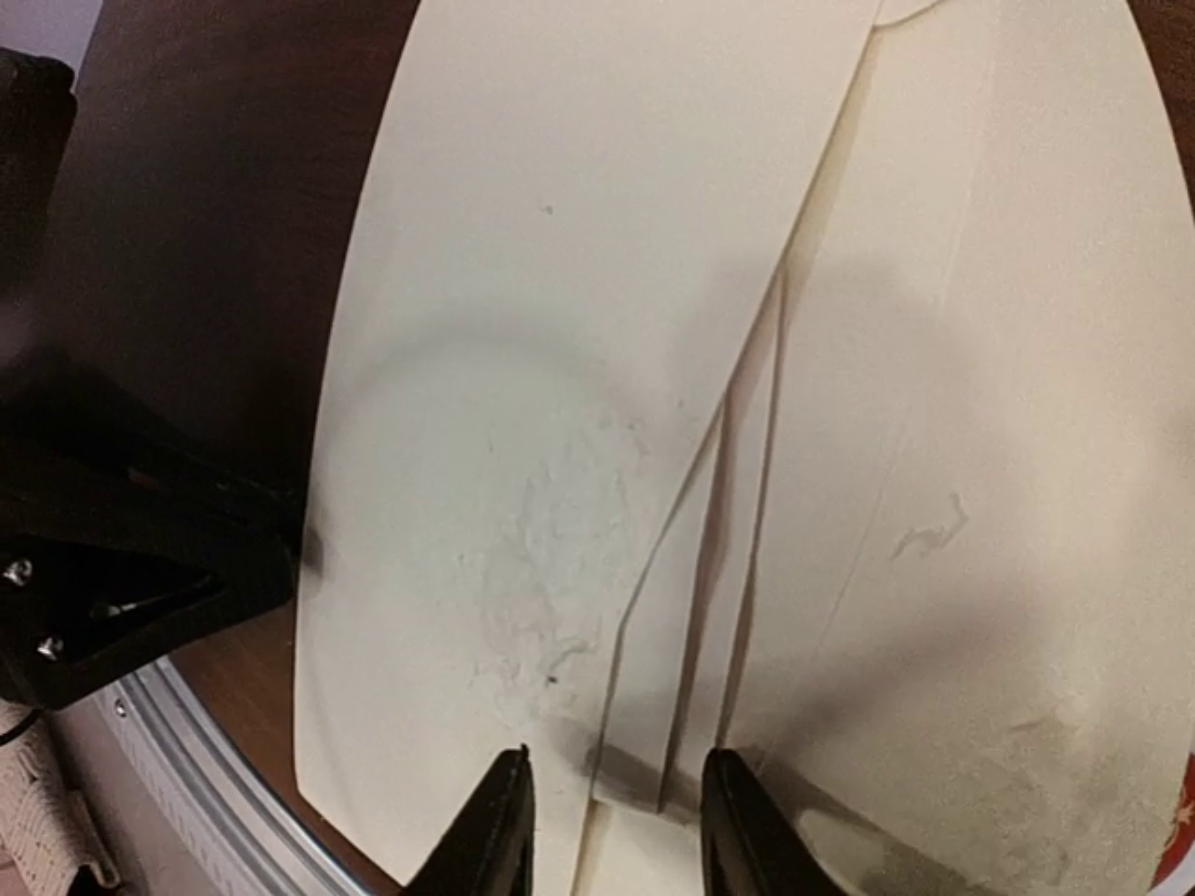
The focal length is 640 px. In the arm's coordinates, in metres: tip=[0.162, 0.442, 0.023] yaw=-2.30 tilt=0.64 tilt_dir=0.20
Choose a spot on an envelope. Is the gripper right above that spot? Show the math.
Envelope: pixel (753, 419)
Where the gripper would land: (635, 766)
Error right in the picture ≈ 0.020 m
Error up in the picture ≈ 0.058 m
Picture right, in the arm's axes = (cos(yaw), sin(yaw)) = (cos(-2.30), sin(-2.30)) = (-0.666, -0.746)
Picture up, in the arm's axes = (-sin(yaw), cos(yaw)) = (0.746, -0.666)
Move = error right · picture right + error up · picture up = 0.020 · (-0.666, -0.746) + 0.058 · (0.746, -0.666) = (0.030, -0.054) m
Goal = tip + move = (0.162, 0.442) + (0.030, -0.054) = (0.192, 0.388) m
Length of the move = √(0.030² + (-0.054)²) = 0.062 m
Lined up (within 0.02 m)? 0.062 ≥ 0.02, so no
